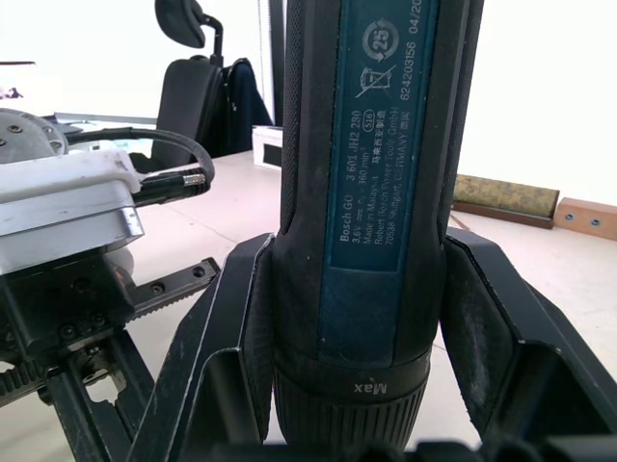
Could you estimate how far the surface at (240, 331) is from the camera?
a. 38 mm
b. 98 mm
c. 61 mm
c

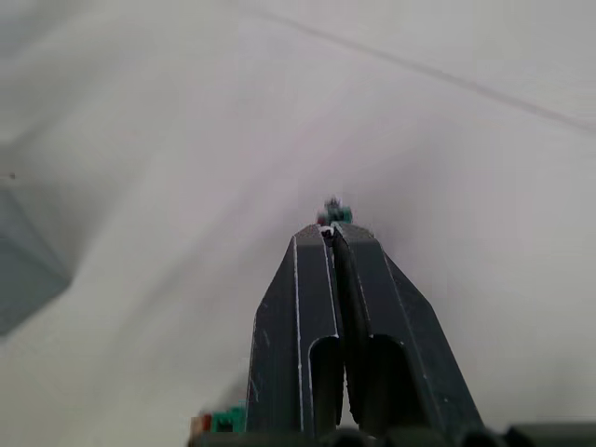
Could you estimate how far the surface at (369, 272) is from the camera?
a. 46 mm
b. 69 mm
b

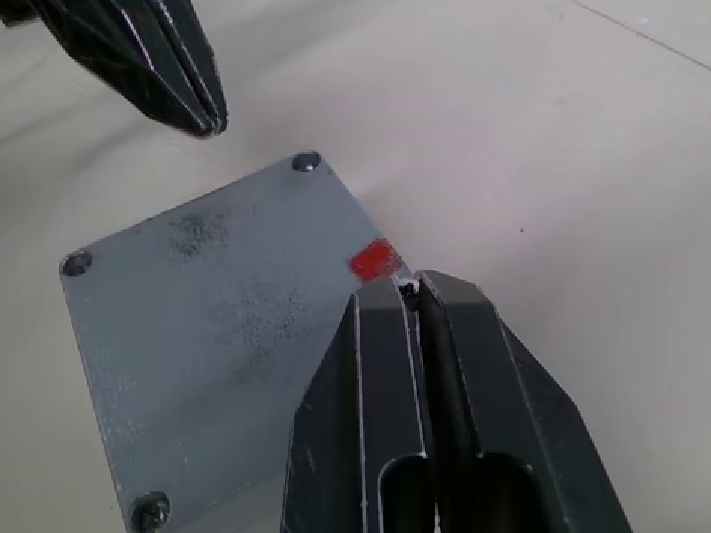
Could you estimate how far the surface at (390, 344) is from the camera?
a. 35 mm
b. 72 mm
b

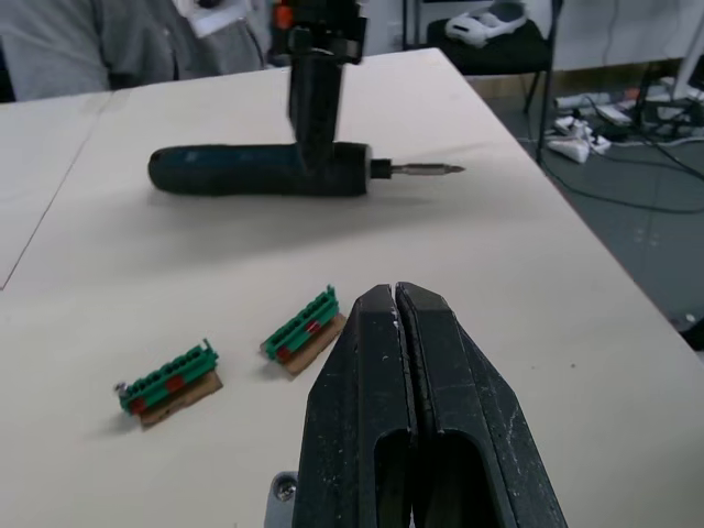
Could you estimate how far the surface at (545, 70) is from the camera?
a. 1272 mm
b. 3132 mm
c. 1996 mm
a

